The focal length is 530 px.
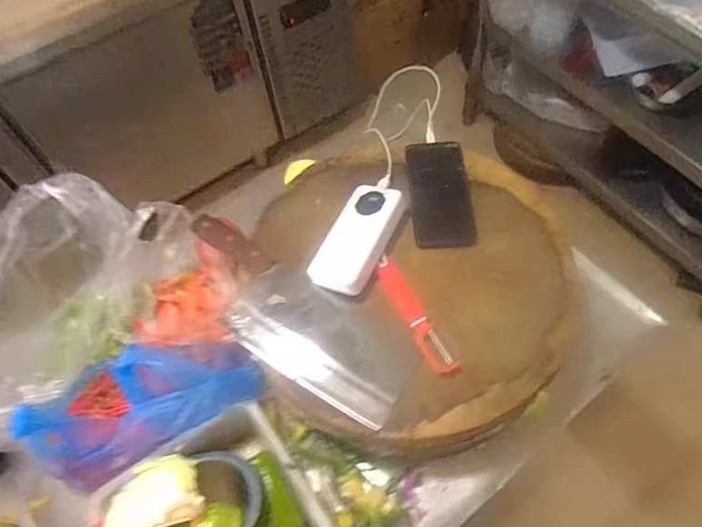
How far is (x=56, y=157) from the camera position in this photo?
1.423 m

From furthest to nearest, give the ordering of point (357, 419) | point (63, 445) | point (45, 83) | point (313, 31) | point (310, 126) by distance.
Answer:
point (310, 126) → point (313, 31) → point (45, 83) → point (63, 445) → point (357, 419)

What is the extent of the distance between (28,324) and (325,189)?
0.433m

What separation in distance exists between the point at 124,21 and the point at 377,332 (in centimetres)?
123.1

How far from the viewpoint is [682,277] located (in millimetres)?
1541

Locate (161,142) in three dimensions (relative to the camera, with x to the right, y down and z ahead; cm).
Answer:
(-56.4, -36.1, 160.2)

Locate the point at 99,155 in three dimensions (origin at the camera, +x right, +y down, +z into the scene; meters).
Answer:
(-0.701, -0.300, 1.506)

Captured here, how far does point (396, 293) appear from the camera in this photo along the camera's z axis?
0.633m

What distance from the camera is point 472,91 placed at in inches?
75.79

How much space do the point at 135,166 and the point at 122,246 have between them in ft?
3.118

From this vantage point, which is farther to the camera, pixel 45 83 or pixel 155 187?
pixel 155 187

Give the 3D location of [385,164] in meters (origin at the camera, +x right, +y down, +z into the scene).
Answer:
(0.049, -0.140, 0.744)

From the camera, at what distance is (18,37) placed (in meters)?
1.274

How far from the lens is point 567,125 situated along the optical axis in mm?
1643

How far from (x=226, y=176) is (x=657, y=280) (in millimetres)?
1419

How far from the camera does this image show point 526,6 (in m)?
1.500

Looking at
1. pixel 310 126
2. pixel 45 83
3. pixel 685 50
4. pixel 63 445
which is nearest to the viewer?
pixel 63 445

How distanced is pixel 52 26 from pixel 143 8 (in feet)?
0.737

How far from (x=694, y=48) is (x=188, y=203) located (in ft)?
4.716

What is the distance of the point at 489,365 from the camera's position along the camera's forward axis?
0.592 metres

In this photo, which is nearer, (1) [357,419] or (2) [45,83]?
(1) [357,419]

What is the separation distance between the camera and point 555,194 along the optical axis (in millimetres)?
1863

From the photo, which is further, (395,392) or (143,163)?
(143,163)
